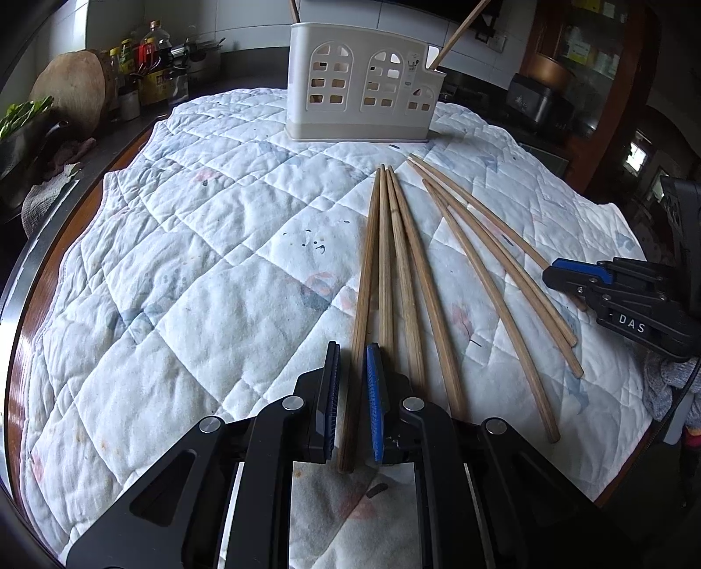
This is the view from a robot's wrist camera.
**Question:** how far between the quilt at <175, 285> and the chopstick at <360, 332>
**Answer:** about 11.3 centimetres

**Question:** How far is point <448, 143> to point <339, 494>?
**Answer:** about 42.0 centimetres

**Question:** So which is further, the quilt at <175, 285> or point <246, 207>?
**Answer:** point <246, 207>

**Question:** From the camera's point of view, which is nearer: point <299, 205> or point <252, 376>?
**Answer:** point <252, 376>

